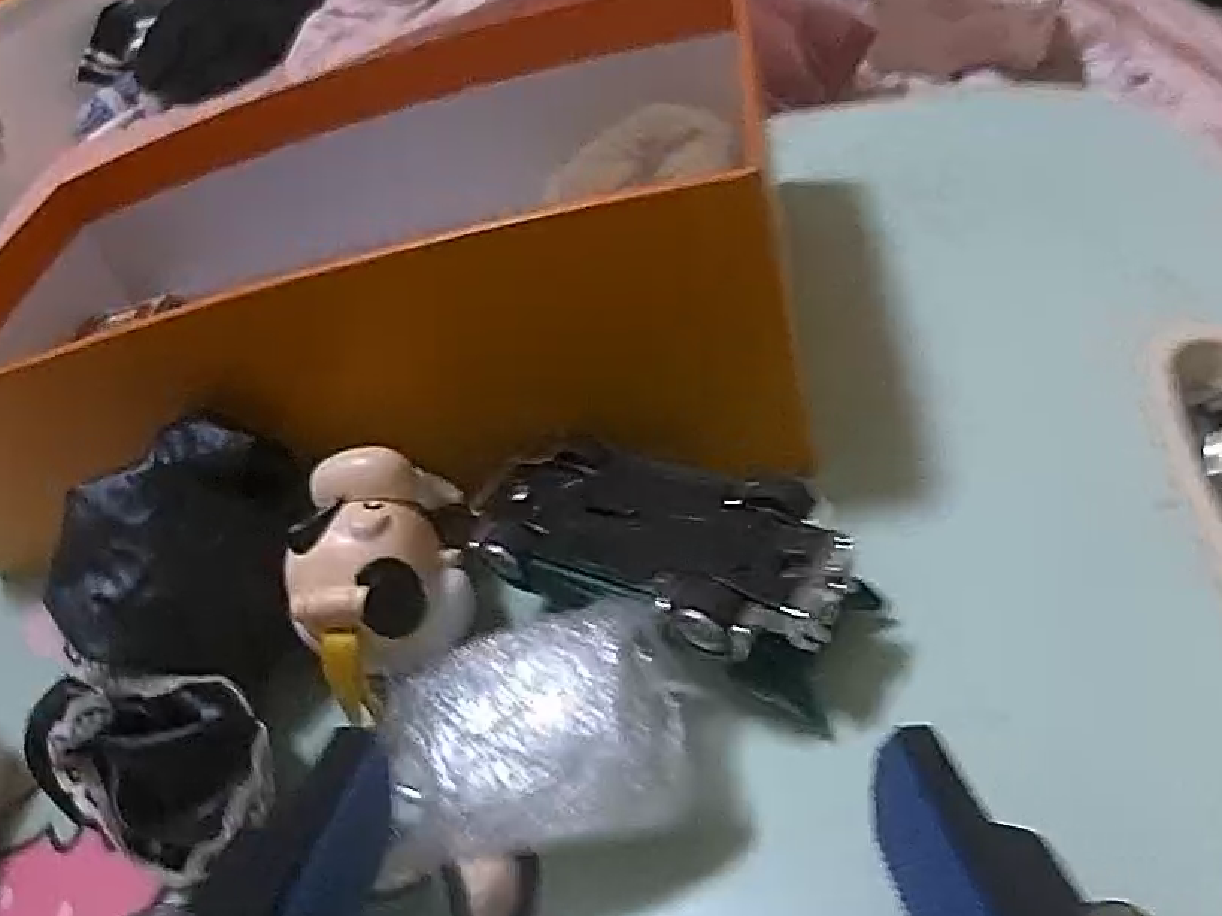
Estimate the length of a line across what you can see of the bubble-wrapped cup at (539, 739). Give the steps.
Real size: about 3.7 cm
Opposite edges: (526, 622), (552, 847)
Apparent size = sqrt((552 - 526)^2 + (847 - 622)^2) = 226 px
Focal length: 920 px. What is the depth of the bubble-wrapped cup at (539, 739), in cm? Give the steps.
Distance from the camera = focal length * real size / apparent size = 920 * 3.7 / 226 = 15.1 cm
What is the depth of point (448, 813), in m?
0.140
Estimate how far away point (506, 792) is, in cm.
13.7
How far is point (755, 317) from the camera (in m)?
0.172
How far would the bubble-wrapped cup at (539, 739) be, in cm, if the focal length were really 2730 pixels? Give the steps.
Distance from the camera = focal length * real size / apparent size = 2730 * 3.7 / 226 = 44.7 cm
